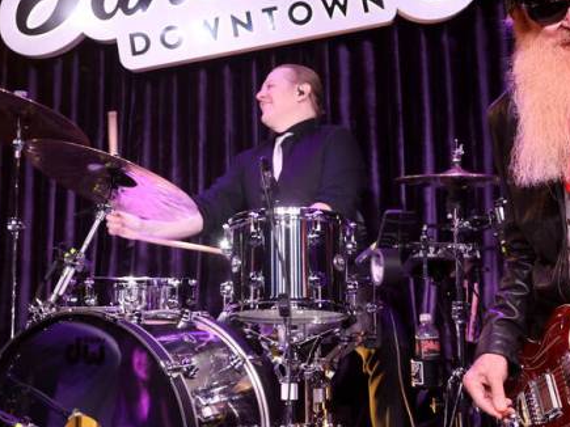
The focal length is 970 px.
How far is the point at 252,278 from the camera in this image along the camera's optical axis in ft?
14.8

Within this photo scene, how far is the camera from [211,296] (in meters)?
6.24

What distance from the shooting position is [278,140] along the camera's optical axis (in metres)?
5.88

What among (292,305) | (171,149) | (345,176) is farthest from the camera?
(171,149)

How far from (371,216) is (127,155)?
168 cm

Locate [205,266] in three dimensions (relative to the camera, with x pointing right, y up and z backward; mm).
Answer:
(-524, -344, -6324)

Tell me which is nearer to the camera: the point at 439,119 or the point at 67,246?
the point at 67,246

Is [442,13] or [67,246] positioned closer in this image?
[67,246]

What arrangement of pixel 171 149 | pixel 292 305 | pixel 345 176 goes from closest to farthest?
pixel 292 305, pixel 345 176, pixel 171 149

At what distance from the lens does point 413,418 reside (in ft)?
17.2

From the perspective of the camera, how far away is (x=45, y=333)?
460cm

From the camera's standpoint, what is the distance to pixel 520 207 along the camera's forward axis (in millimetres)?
2674

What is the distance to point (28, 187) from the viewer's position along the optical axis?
256 inches

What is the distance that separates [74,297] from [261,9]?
240 centimetres

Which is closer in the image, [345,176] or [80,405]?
[80,405]

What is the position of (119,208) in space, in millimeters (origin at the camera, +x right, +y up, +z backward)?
(-846, 24, -4917)

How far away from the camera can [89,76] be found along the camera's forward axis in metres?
6.57

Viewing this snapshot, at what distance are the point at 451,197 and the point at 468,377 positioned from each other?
261cm

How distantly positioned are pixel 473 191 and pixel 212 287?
1757 mm

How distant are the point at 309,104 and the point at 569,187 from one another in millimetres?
3515

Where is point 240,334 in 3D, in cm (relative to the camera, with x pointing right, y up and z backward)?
(-22, -59, -480)

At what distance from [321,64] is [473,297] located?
1.99m

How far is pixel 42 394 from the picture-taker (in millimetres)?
4583
